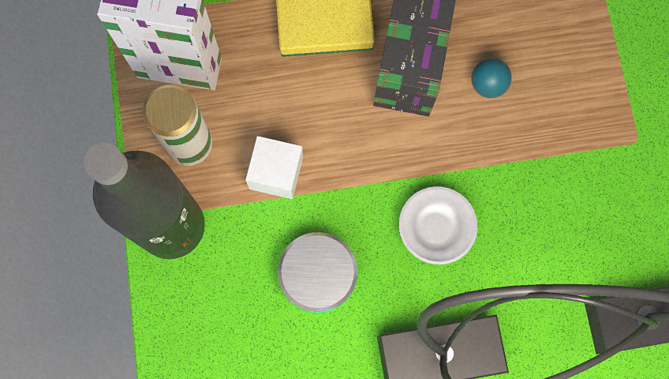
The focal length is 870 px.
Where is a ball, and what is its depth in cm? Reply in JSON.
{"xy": [491, 77], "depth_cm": 96.1}
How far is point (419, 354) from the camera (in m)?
0.898
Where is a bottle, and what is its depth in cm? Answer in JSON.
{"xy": [144, 200], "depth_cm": 74.8}
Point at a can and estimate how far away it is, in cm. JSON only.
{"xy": [317, 272], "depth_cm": 92.4}
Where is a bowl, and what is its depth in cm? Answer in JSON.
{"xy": [438, 225], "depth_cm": 96.8}
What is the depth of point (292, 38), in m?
0.987
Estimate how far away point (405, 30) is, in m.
0.920
